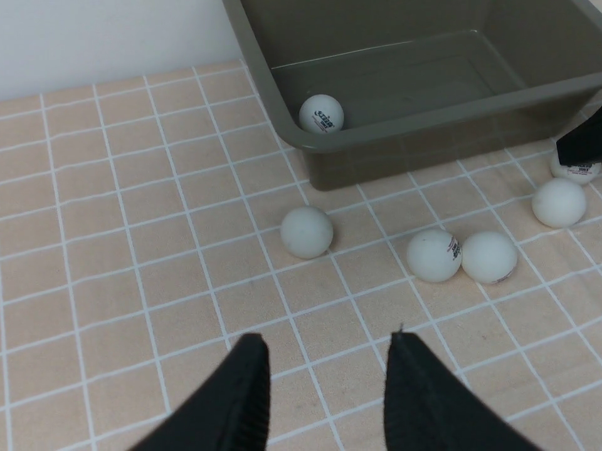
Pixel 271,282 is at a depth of 16.7 inches.
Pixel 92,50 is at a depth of 21.0 inches.
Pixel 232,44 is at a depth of 22.6 inches.
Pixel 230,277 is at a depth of 16.8 inches.
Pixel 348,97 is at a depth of 21.5 inches.
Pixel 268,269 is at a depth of 17.0 inches.
